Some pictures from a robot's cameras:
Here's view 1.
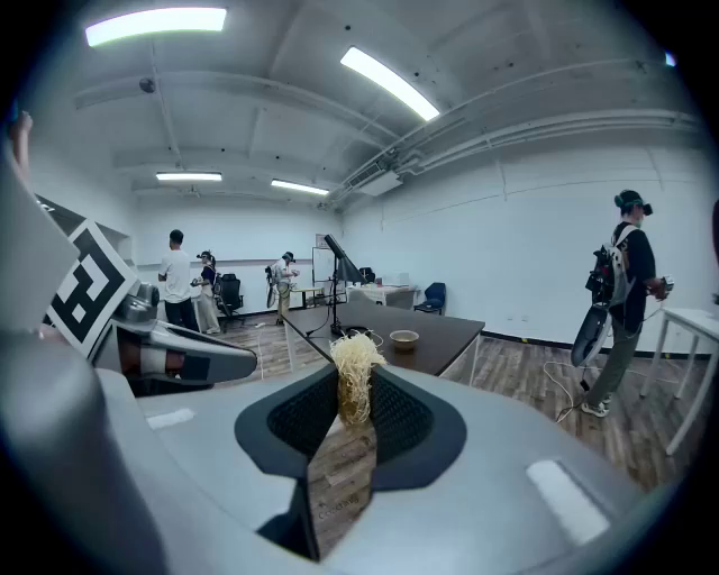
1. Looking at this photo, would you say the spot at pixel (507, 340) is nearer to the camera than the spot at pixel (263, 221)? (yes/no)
yes
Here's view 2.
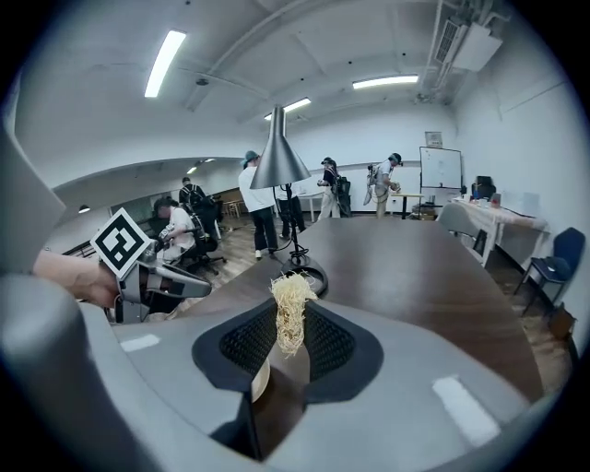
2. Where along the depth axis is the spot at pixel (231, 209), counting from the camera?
approximately 4.77m
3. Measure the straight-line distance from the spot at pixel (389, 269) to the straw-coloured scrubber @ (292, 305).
approximately 0.39m
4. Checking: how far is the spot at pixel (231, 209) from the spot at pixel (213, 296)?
approximately 4.95m
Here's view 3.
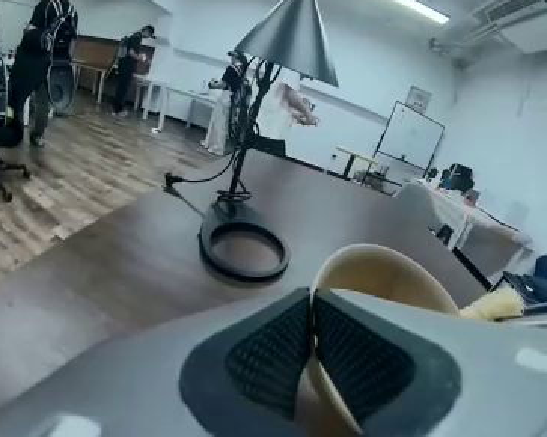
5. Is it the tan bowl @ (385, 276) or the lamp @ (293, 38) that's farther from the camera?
the lamp
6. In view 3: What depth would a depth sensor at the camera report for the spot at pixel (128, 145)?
approximately 2.46m
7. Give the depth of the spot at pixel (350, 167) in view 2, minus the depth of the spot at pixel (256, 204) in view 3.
2.79m
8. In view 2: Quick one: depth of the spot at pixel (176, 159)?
approximately 2.41m
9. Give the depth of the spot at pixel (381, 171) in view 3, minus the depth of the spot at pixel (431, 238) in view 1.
0.59m
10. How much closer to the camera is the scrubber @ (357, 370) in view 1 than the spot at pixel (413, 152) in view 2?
2.24m
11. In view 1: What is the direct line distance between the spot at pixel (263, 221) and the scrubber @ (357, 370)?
approximately 4.49m
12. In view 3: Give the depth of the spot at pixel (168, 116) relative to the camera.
approximately 3.78m
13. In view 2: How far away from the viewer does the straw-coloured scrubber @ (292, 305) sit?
approximately 0.10m
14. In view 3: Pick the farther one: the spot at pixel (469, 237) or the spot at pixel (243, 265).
the spot at pixel (469, 237)
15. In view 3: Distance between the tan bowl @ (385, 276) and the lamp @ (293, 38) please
approximately 0.27m
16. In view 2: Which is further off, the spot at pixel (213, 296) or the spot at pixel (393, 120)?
the spot at pixel (393, 120)
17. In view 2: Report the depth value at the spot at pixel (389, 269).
approximately 0.36m
